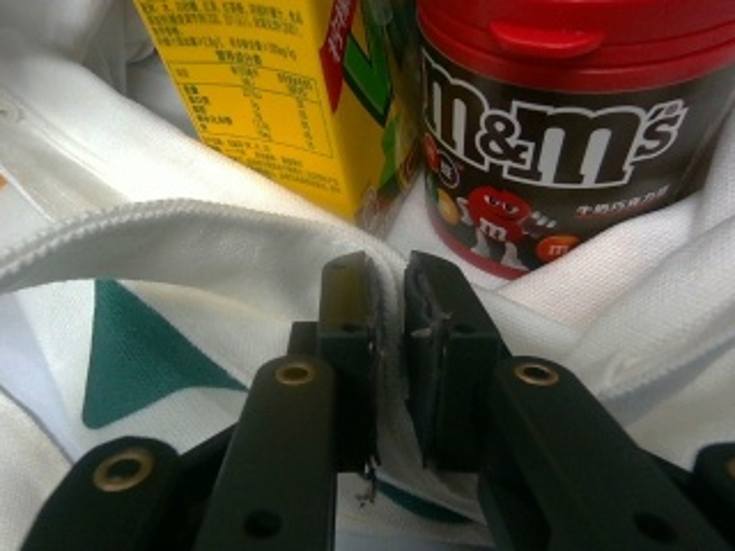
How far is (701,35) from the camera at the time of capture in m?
0.079

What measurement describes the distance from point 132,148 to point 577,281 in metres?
0.109

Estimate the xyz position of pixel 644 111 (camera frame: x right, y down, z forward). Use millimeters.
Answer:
(47, -28, 88)

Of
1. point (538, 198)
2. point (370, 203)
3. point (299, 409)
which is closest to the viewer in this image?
point (299, 409)

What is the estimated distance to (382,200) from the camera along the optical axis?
136 millimetres

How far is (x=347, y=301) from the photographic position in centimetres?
7.9

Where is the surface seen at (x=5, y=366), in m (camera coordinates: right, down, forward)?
(-0.102, 0.026, 0.134)

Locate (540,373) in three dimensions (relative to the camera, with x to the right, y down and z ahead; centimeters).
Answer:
(2.4, 1.3, 7.0)

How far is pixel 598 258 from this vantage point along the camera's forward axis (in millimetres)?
115

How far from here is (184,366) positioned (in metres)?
0.112

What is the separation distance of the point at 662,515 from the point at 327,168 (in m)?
0.088

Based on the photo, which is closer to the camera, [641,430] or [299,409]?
[299,409]

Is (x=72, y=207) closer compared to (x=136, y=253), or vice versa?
(x=136, y=253)

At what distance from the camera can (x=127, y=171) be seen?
11.7 cm

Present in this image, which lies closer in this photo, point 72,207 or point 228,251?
point 228,251

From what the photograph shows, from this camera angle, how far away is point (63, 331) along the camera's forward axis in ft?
0.426

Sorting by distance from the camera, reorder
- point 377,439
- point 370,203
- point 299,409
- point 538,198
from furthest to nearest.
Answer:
point 370,203, point 538,198, point 377,439, point 299,409

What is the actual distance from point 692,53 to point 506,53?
1.10 inches

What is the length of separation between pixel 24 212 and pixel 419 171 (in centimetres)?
11.4

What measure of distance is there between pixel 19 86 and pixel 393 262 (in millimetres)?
117

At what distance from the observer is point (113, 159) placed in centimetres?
12.0

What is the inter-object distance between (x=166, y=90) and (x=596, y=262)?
0.175 metres

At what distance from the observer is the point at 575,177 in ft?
0.333
